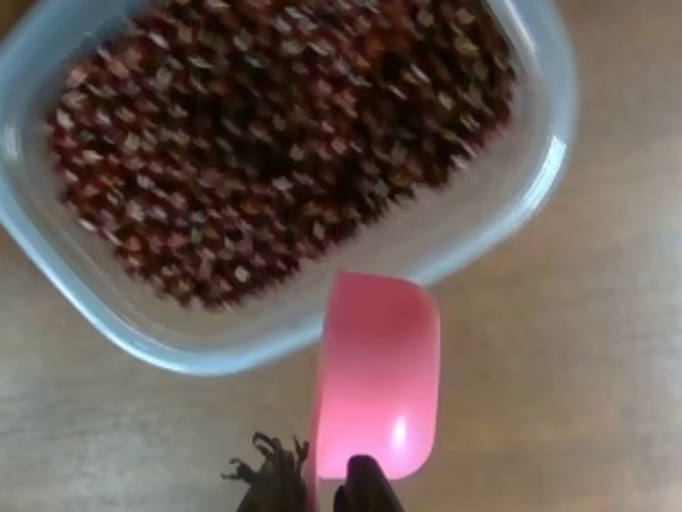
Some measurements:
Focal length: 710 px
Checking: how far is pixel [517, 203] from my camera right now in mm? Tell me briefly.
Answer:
Pixel [517, 203] is at a depth of 181 mm.
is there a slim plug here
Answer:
no
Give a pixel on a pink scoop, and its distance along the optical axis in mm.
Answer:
[375, 375], 108 mm
